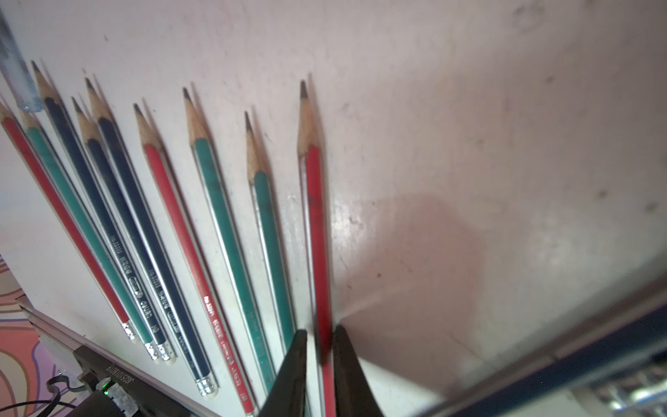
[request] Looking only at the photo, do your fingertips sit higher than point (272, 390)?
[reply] yes
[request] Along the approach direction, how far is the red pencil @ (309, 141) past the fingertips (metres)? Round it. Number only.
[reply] 0.01
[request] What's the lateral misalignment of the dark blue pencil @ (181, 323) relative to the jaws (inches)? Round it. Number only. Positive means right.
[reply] -3
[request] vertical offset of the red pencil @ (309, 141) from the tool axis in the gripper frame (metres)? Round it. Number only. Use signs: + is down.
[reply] -0.07
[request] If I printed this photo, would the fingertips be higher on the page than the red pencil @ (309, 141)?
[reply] no
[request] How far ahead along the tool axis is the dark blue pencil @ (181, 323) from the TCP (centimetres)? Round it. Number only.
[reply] 3
